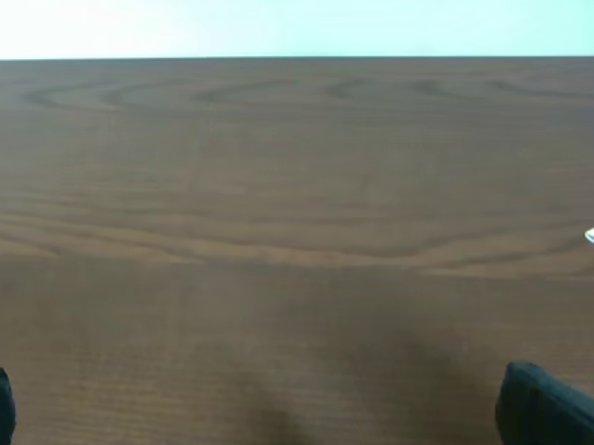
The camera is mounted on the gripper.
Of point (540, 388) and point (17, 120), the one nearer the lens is point (540, 388).
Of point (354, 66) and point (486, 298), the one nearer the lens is point (486, 298).
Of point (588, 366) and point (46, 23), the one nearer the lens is point (588, 366).
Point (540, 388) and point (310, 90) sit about 0.467 m from each other.
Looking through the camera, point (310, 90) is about 0.523 m away.
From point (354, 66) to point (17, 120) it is 0.369 m.
